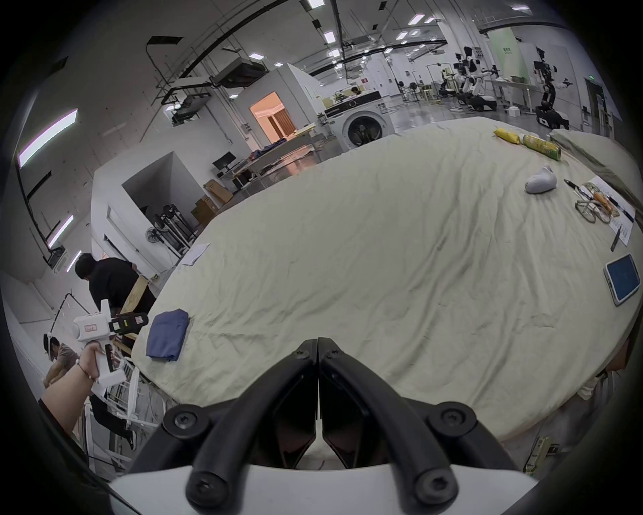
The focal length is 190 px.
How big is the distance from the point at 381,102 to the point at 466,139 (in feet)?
4.458

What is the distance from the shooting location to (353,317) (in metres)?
0.278

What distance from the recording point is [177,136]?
3744 mm

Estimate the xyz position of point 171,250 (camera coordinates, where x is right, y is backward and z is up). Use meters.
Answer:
(-3.371, -3.401, 0.176)

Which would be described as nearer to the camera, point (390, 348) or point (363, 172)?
point (390, 348)

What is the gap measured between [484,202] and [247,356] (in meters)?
0.560

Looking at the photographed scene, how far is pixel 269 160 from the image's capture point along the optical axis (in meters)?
1.769

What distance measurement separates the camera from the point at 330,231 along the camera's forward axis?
45.7cm

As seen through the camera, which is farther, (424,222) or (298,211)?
(298,211)

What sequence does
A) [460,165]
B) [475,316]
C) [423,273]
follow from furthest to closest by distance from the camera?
[460,165]
[423,273]
[475,316]

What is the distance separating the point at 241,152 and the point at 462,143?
6912mm

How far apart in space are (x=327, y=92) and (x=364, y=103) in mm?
5865

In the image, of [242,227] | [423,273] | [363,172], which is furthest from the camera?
[242,227]

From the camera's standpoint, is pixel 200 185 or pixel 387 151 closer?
pixel 387 151

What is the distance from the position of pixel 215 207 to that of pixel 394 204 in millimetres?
5690

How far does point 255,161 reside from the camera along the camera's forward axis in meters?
1.739

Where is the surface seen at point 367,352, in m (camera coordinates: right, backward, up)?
(0.061, -0.231, -0.127)

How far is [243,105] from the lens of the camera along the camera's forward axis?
4.934m

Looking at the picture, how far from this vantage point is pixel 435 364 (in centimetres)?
17.8

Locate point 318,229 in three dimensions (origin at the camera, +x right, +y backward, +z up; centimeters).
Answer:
(-0.9, -48.9, 7.4)

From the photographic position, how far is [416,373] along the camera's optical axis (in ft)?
0.602

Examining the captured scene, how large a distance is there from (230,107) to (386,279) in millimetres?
7531

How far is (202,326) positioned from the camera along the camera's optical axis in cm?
42.8
